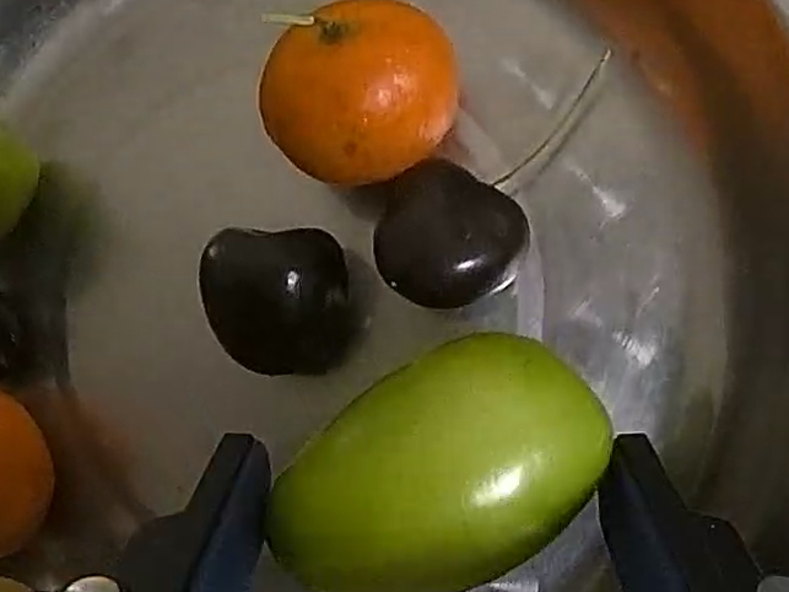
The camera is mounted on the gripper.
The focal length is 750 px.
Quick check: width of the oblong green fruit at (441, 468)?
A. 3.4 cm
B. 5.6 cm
A.
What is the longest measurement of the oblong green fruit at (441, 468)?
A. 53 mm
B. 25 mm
A.
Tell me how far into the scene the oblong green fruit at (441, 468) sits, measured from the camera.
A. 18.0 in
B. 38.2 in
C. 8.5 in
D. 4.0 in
D.
